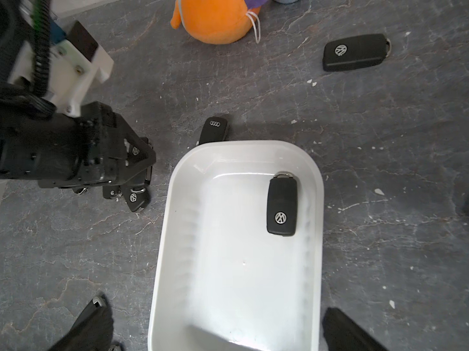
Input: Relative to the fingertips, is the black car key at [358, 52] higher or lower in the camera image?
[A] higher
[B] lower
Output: A
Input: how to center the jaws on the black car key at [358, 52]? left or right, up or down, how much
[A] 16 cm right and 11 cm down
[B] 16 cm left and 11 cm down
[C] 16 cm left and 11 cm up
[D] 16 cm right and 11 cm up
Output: D
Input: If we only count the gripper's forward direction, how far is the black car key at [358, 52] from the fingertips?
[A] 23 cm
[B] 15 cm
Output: A
